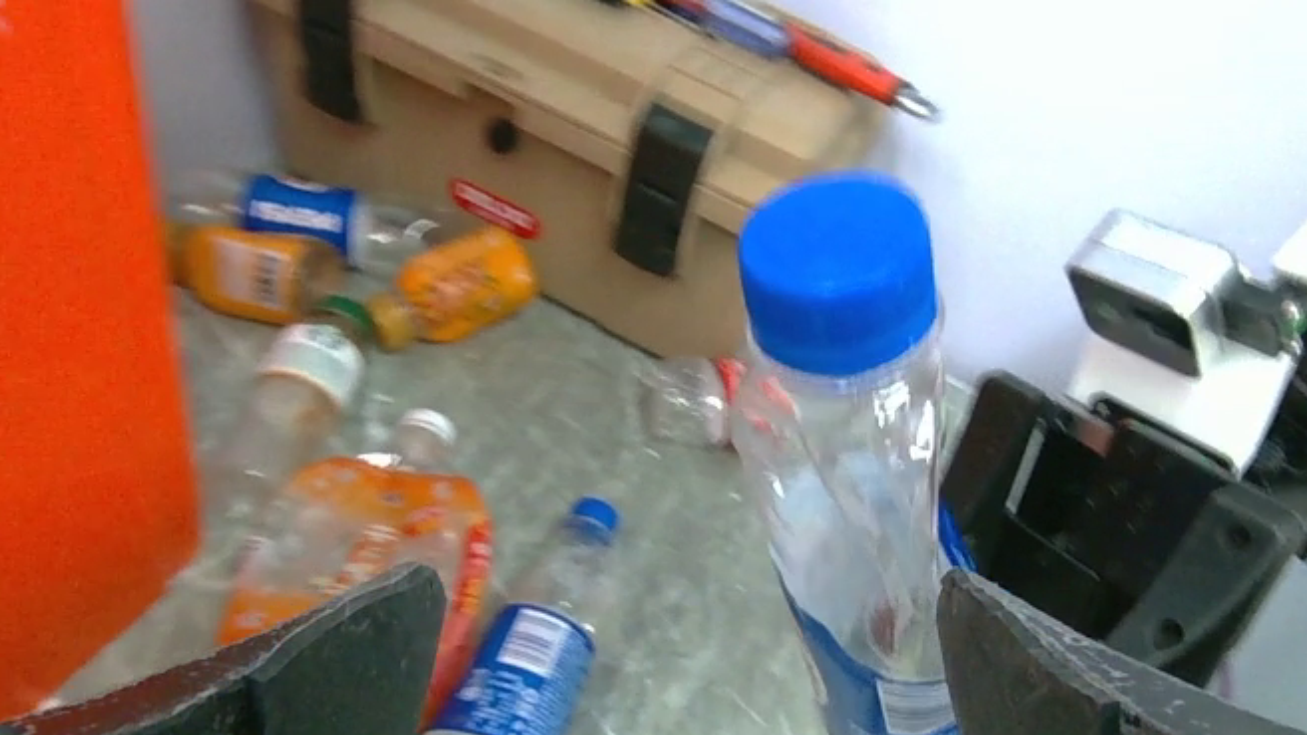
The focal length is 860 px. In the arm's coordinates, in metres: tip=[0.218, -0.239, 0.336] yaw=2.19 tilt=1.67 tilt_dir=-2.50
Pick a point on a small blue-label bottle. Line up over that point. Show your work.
Small blue-label bottle: pixel (519, 680)
Where the gripper would land: below the image
Offset right in the image ≈ -0.026 m
Offset up in the image ≈ 0.134 m
Image right, in the arm's axes = (cos(yaw), sin(yaw)) = (cos(2.19), sin(2.19)) = (-0.580, 0.814)
Image up, in the arm's axes = (-sin(yaw), cos(yaw)) = (-0.814, -0.580)
Move = offset right × image right + offset up × image up = -0.026 × (-0.580, 0.814) + 0.134 × (-0.814, -0.580) = (-0.094, -0.099) m
Target = tip + move = (0.218, -0.239) + (-0.094, -0.099) = (0.124, -0.338) m
Length of the move = √((-0.094)² + (-0.099)²) = 0.137 m
Lined up before the move (within 0.02 m)? 0.137 ≥ 0.02, so no
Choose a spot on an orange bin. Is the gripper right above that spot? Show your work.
Orange bin: pixel (18, 359)
Where the gripper would land: below the image
Offset right in the image ≈ -0.218 m
Offset up in the image ≈ 0.148 m
Image right, in the arm's axes = (cos(yaw), sin(yaw)) = (cos(2.19), sin(2.19)) = (-0.580, 0.814)
Image up, in the arm's axes = (-sin(yaw), cos(yaw)) = (-0.814, -0.580)
Move = offset right × image right + offset up × image up = -0.218 × (-0.580, 0.814) + 0.148 × (-0.814, -0.580) = (0.006, -0.263) m
Target = tip + move = (0.218, -0.239) + (0.006, -0.263) = (0.224, -0.502) m
Length of the move = √(0.006² + (-0.263)²) = 0.263 m
Lined up (within 0.02 m)? 0.263 ≥ 0.02, so no
